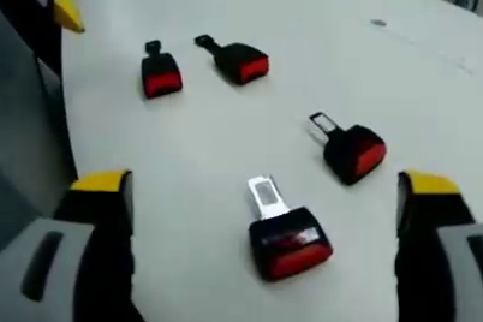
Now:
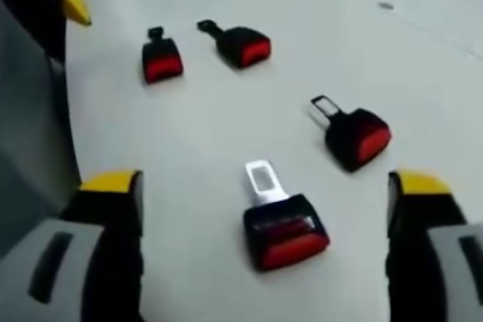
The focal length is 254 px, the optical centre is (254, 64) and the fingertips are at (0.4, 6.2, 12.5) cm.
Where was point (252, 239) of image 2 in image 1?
[259, 251]
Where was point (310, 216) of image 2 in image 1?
[314, 228]
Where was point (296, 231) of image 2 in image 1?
[302, 242]
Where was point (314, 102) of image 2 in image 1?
[312, 119]
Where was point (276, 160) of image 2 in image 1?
[277, 175]
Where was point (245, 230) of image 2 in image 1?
[251, 242]
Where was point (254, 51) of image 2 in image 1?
[252, 67]
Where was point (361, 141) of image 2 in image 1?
[358, 156]
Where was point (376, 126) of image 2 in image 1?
[373, 142]
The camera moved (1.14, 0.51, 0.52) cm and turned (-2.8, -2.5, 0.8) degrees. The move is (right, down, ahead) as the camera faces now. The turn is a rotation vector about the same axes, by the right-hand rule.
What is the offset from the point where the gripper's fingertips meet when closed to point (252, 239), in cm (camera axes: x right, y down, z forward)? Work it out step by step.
In image 1: (259, 251)
Lens distortion: large, but it mostly cancels out here
Without the rotation = (259, 251) rotated by (2.8, 2.5, -0.8) degrees = (272, 233)
Disparity in x = 272 - 252 = 20 px
Pixels from centre = 272 - 254 = 18 px
Depth = (focal length * move right - pixels from centre * move ahead) / disparity = (254 * 1.14 - 18 * 0.52) / 20 = (289.56 - 9.36) / 20 = 280.2 / 20 = 14.0 cm
Right of the camera ~ -0.1 cm
Down from the camera ~ 11.7 cm
From the fingertips = (right, down, depth) - fingertips = (-0.1, 11.7, 14.0) - (0.4, 6.2, 12.5) = (-0.5, 5.5, 1.5) cm
Between the fingers? no
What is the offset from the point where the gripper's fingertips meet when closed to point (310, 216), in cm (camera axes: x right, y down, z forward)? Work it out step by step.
In image 1: (314, 228)
Lens distortion: too large to triangulate
Depth ~ 13.9 cm
Right of the camera ~ 3.6 cm
Down from the camera ~ 9.8 cm
From the fingertips = (right, down, depth) - fingertips = (3.6, 9.8, 13.9) - (0.4, 6.2, 12.5) = (3.2, 3.6, 1.4) cm
Between the fingers? no
